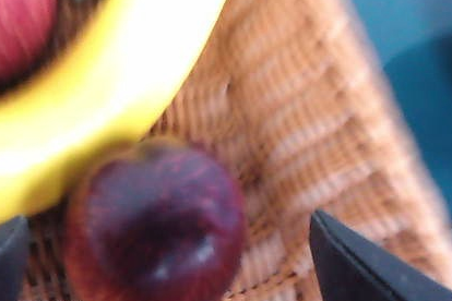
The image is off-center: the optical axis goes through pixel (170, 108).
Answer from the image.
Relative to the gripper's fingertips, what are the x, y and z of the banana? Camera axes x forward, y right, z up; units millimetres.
(60, -24, 50)
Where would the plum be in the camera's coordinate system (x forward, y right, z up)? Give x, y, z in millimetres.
(141, -5, -35)
